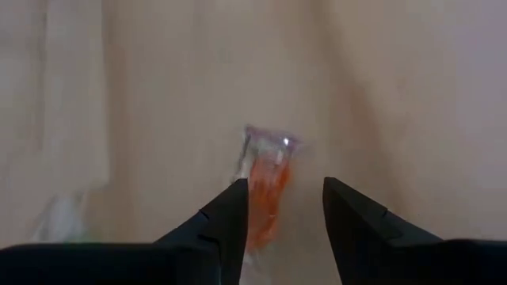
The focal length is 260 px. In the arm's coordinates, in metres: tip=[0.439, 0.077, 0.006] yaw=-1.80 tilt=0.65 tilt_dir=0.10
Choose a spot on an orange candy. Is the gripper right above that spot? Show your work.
Orange candy: at (265, 190)
Where the gripper would land: (284, 189)
Offset right in the image ≈ -0.008 m
Offset up in the image ≈ 0.000 m
Image right, in the arm's axes = (cos(yaw), sin(yaw)) = (cos(-1.80), sin(-1.80)) = (-0.227, -0.974)
Image up, in the arm's axes = (-sin(yaw), cos(yaw)) = (0.974, -0.227)
Move = offset right × image right + offset up × image up = -0.008 × (-0.227, -0.974) + 0.000 × (0.974, -0.227) = (0.002, 0.008) m
Target = tip + move = (0.439, 0.077) + (0.002, 0.008) = (0.441, 0.085) m
Length of the move = √(0.002² + 0.008²) = 0.008 m
Lined up (within 0.02 m)? 0.008 < 0.02, so yes
